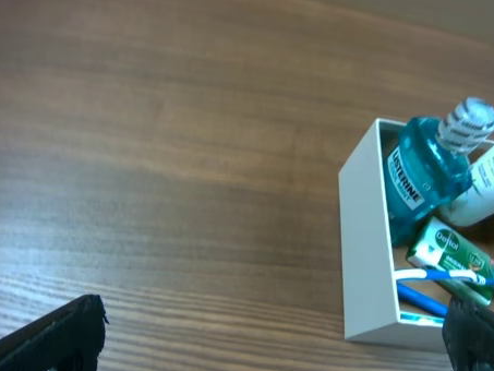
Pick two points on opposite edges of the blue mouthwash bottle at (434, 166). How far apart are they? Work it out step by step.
Physical size ≈ 7.2 cm
Edges: (403, 129), (458, 195)
Apparent size = sqrt((458 - 403)^2 + (195 - 129)^2) = 86 px
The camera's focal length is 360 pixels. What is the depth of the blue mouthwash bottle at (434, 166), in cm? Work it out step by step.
Depth = focal length * physical size / apparent size = 360 * 7.2 / 86 = 30.1 cm
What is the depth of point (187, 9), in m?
0.515
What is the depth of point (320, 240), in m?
0.373
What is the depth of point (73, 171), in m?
0.355
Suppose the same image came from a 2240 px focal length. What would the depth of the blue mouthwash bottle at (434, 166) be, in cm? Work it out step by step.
Depth = focal length * physical size / apparent size = 2240 * 7.2 / 86 = 187.5 cm
